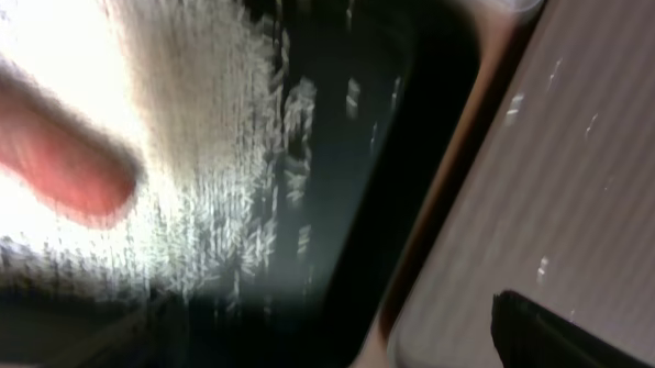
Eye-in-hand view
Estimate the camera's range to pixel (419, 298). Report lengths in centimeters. 21.8 cm
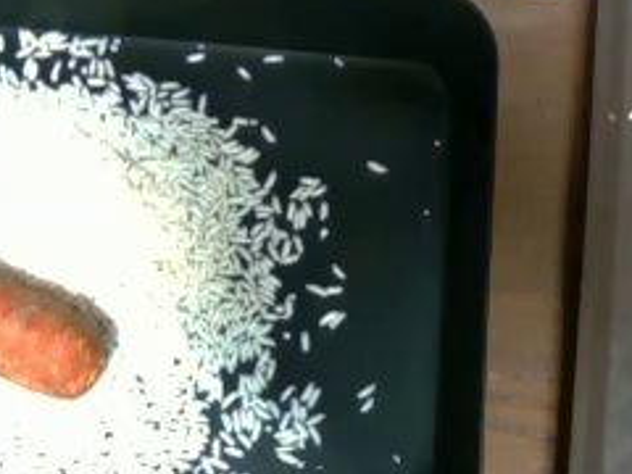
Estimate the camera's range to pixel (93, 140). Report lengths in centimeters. 29.9 cm
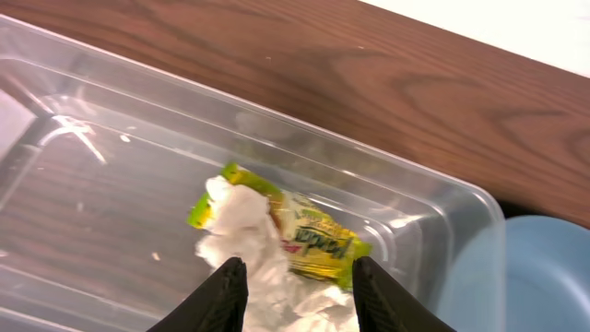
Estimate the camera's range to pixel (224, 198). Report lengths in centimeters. 20.0 cm
